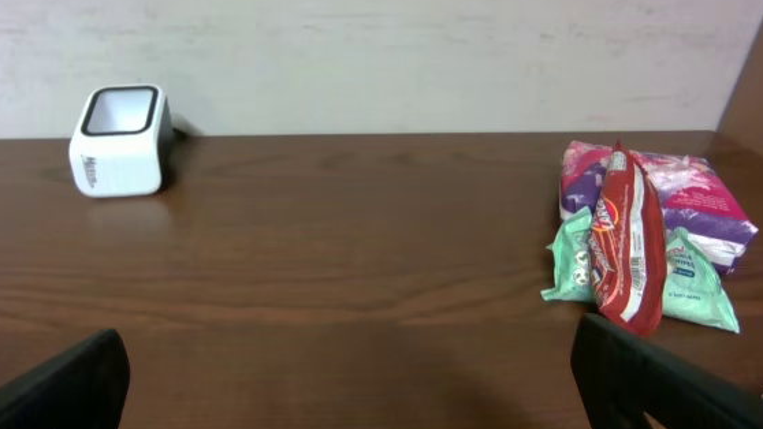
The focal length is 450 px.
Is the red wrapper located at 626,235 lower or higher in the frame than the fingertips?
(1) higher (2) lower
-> 1
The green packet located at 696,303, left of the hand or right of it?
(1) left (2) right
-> 2
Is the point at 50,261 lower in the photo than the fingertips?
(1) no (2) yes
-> 1
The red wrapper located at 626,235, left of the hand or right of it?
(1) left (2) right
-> 2
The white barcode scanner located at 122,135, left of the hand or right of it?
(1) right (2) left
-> 2
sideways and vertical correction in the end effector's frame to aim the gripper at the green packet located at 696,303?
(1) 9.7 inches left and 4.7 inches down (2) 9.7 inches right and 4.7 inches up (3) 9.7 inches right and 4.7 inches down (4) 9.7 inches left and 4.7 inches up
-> 3
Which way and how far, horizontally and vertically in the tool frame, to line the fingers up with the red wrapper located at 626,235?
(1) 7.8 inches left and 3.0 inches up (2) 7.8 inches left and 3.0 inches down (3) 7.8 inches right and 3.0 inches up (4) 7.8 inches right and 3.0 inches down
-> 4
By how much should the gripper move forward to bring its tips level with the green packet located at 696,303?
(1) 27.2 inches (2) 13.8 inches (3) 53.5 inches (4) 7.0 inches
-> 4
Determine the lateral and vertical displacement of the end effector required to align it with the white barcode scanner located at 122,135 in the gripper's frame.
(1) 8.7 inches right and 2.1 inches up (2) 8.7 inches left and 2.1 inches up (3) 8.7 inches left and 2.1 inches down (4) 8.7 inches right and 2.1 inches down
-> 3
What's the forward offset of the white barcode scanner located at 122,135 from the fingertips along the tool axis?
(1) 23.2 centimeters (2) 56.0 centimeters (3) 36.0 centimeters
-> 3
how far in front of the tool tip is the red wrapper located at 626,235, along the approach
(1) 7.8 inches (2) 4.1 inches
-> 1
